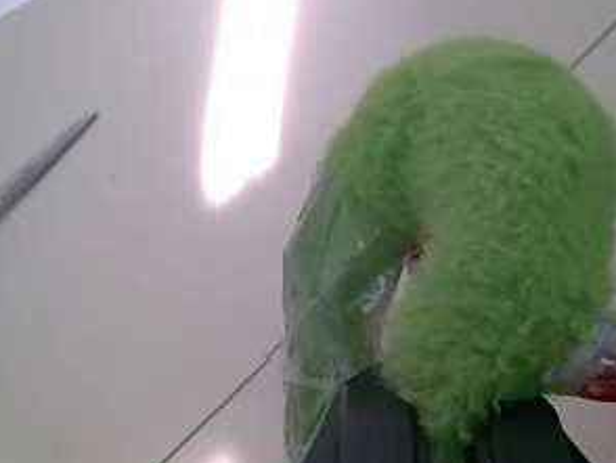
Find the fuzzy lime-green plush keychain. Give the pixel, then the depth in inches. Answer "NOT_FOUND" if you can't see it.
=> x=487, y=271, 3.1 in
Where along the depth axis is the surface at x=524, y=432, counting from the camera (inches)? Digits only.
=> 2.9
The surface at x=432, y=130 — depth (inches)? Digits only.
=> 3.6
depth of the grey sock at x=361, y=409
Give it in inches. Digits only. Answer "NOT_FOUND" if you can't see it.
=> NOT_FOUND
